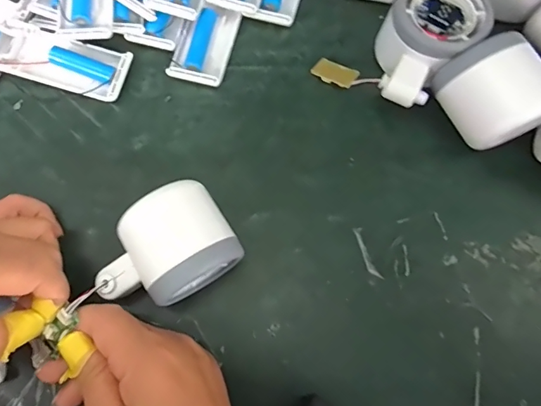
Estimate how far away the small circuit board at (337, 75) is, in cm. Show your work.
Opposite edges: (313, 65), (355, 81)
True span ≈ 3.2 cm
Span in the image = √((355 - 313)² + (81 - 65)²) = 45 px
Focal length ≈ 450 px
Depth = focal length × true span / span in the image = 450 × 3.2 / 45 = 32.0 cm
